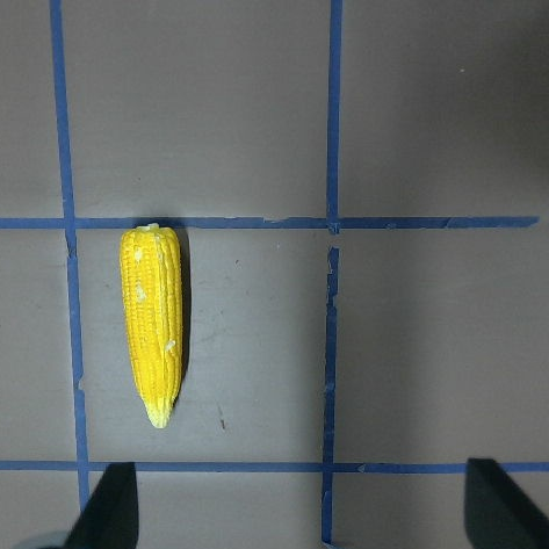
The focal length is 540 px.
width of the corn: 4 cm
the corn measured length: 16 cm
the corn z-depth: 39 cm
